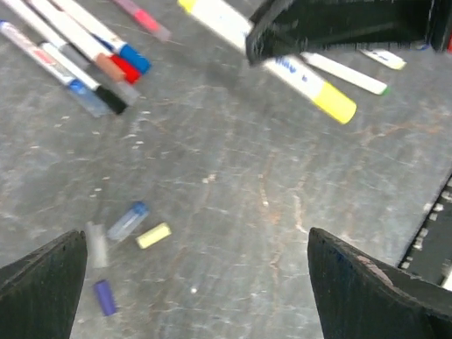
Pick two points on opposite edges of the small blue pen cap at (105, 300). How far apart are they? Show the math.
Real size ≈ 3.1 cm
Edge pixels: (99, 281), (110, 315)
Size in pixels = √((110 - 99)² + (315 - 281)²) = 36 px
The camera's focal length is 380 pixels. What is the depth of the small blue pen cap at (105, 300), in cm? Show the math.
Depth = focal length × real size / size in pixels = 380 × 3.1 / 36 = 32.7 cm
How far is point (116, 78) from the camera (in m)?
0.359
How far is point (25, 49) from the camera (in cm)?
36.1
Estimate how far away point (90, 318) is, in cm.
34.6
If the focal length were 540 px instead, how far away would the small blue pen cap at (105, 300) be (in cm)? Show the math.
Depth = focal length × real size / size in pixels = 540 × 3.1 / 36 = 46.5 cm
